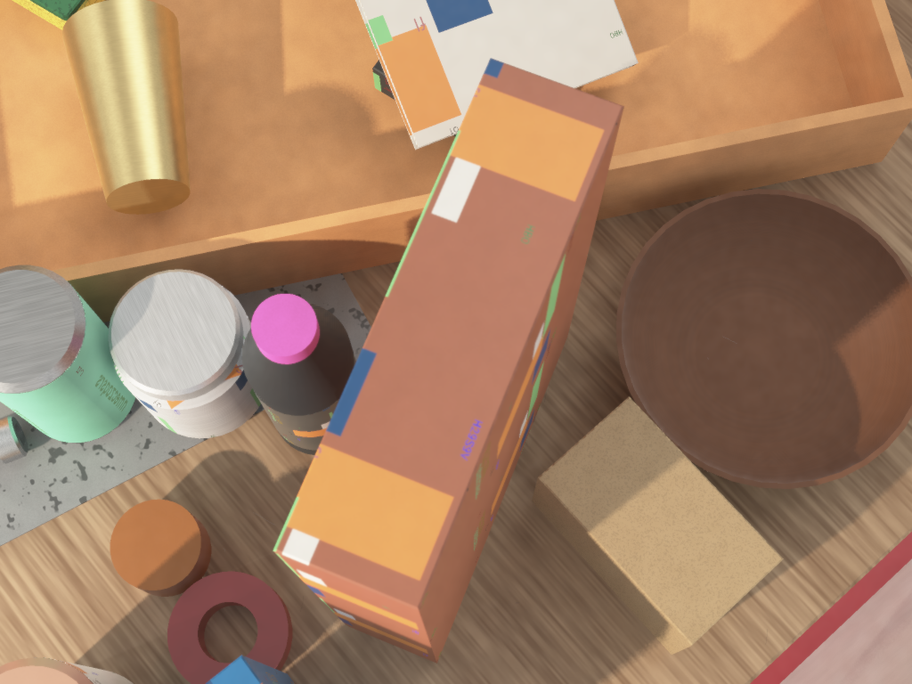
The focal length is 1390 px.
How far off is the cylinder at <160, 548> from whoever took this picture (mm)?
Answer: 739
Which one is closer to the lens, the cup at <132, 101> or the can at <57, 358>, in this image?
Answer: can
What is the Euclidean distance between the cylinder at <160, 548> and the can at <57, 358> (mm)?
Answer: 127
